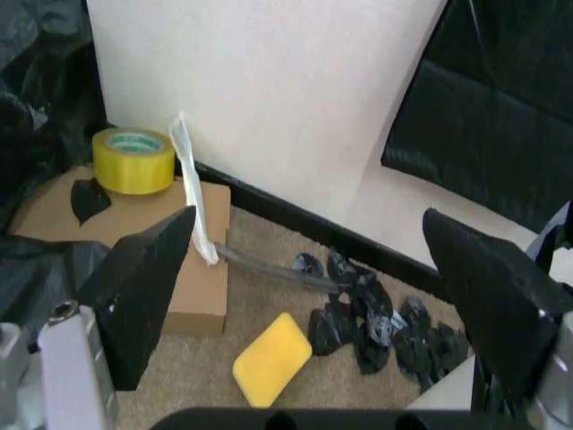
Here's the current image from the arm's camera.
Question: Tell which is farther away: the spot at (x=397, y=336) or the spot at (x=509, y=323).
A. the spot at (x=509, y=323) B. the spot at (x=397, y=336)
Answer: B

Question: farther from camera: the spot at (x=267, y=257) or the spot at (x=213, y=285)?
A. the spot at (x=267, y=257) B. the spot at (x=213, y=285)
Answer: A

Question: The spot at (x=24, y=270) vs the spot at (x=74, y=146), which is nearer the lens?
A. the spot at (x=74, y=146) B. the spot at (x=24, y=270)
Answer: B

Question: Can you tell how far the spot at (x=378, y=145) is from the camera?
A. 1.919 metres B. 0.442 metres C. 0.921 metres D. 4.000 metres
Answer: B

